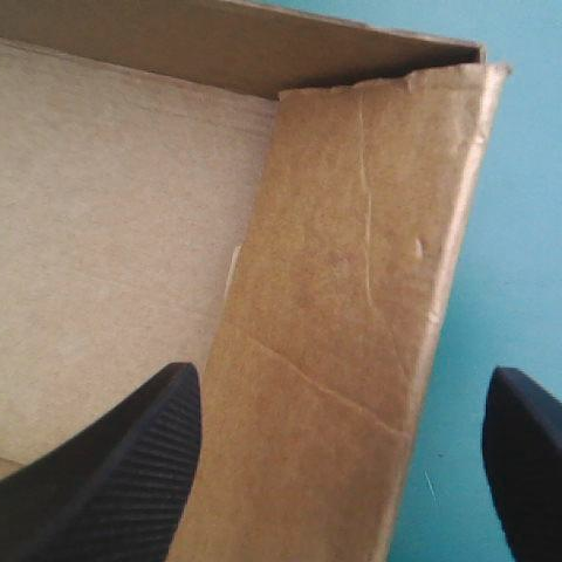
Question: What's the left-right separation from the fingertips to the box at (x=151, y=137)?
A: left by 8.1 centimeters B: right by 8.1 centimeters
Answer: A

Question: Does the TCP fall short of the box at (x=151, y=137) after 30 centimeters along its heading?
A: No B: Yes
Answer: A

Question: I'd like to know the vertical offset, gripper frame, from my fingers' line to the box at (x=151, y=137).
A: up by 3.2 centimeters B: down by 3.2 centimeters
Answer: A

